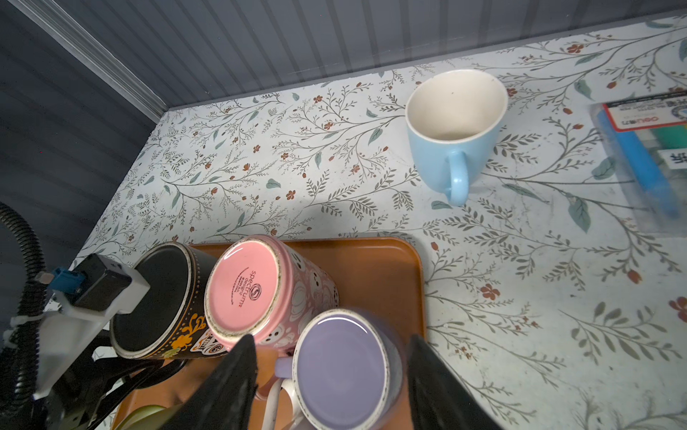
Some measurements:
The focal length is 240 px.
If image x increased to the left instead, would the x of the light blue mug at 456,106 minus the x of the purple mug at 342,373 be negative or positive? negative
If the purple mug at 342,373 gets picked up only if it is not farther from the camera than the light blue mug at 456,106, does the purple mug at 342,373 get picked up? yes
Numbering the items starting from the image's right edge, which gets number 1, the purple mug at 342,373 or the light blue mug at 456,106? the light blue mug
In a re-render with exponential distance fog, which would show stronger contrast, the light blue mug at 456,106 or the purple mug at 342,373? the purple mug
